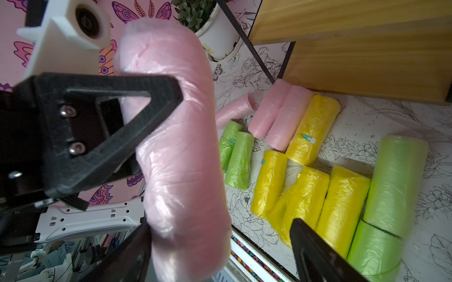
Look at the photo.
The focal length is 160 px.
With the photo rotated by one half turn, is the yellow roll located at x=349, y=185 to the right or left of the green roll located at x=239, y=167? left
Suppose the yellow roll located at x=349, y=185 is moved to where the green roll located at x=239, y=167 now sits. Which way does it go in the image, left or right? left
